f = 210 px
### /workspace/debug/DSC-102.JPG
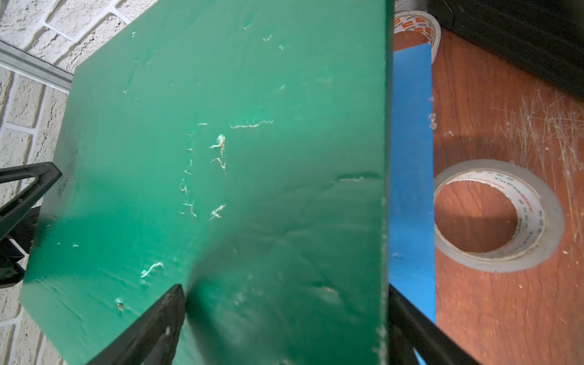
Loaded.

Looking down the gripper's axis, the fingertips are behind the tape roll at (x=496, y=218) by 12 centimetres.
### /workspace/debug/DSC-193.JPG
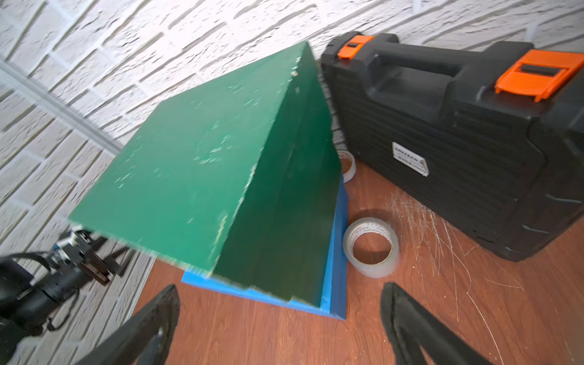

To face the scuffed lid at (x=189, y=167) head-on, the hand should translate 10 centimetres left and 1 centimetre up.
